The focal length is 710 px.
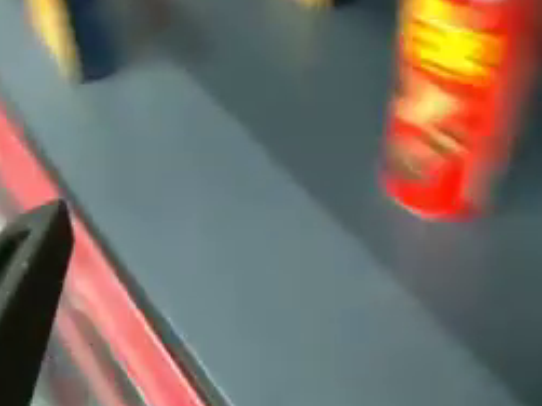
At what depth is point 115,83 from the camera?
21.84 inches

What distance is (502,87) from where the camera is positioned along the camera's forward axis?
37.7 cm

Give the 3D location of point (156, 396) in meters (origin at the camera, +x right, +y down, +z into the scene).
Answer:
(-0.064, 0.109, 0.389)

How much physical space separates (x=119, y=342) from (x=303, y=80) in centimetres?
25.3

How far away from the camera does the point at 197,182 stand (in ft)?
1.57

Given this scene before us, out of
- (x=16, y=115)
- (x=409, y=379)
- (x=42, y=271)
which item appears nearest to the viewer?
(x=42, y=271)

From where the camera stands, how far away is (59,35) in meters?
0.54

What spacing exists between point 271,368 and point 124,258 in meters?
0.12

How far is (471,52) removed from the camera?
36.2 centimetres

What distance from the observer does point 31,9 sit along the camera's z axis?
1.954ft

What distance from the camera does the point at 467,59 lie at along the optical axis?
1.199 ft

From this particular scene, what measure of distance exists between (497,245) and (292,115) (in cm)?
17.9

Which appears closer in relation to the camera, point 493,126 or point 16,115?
point 493,126

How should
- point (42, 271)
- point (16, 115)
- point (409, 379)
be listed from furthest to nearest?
point (16, 115)
point (409, 379)
point (42, 271)

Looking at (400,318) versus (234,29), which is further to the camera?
(234,29)

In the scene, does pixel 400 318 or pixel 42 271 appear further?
pixel 400 318

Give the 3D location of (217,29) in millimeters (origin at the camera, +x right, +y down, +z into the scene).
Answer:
(-45, -146, 603)

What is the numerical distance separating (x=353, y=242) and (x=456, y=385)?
11.2cm

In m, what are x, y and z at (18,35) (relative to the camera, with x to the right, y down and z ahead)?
(-0.211, -0.139, 0.604)

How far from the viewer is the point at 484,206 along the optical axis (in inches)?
17.88

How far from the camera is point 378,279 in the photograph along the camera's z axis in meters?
0.42

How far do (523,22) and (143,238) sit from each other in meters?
0.25
